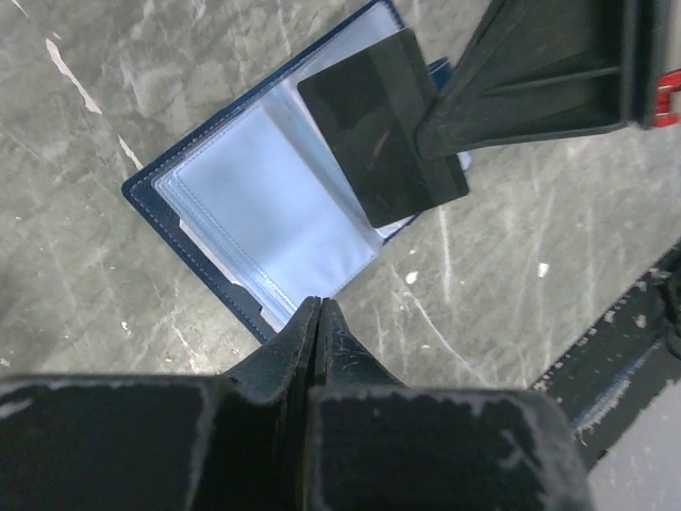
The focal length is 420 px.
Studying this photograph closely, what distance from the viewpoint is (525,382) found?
300 millimetres

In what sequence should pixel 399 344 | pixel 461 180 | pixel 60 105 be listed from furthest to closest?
pixel 399 344
pixel 461 180
pixel 60 105

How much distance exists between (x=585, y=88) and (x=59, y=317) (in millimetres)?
235

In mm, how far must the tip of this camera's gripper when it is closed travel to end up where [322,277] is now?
62

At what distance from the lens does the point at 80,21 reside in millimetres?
163

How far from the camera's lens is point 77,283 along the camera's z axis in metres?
0.178

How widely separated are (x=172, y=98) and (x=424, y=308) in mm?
175

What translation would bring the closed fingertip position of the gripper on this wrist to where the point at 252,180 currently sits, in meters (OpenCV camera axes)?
(-0.041, -0.054, 0.041)

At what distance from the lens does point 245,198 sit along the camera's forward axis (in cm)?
19.0

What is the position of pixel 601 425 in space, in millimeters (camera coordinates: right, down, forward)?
(216, 137, 338)

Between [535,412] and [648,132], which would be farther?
[648,132]

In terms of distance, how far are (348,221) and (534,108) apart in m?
0.096

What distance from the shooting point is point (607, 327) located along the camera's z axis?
0.325 metres

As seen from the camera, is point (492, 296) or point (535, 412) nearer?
point (535, 412)

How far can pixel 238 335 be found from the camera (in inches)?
8.27

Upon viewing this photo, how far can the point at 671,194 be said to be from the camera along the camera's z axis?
12.97 inches

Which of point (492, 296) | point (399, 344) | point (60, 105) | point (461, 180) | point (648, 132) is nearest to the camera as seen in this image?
point (60, 105)

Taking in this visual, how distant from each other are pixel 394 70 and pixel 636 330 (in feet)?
1.016

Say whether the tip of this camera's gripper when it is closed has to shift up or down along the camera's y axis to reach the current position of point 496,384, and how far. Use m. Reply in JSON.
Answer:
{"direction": "down", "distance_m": 0.069}

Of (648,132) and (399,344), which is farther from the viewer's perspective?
(648,132)

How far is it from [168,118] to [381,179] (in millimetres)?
100

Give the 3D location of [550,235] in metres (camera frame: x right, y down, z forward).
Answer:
(0.145, -0.015, 0.284)

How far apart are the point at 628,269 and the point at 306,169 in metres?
0.278

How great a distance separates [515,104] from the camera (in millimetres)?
168

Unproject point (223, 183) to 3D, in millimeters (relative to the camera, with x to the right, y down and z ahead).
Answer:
(-51, -33, 186)

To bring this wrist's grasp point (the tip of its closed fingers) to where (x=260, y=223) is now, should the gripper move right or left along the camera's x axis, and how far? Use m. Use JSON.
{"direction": "left", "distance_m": 0.038}

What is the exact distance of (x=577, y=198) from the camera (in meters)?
0.288
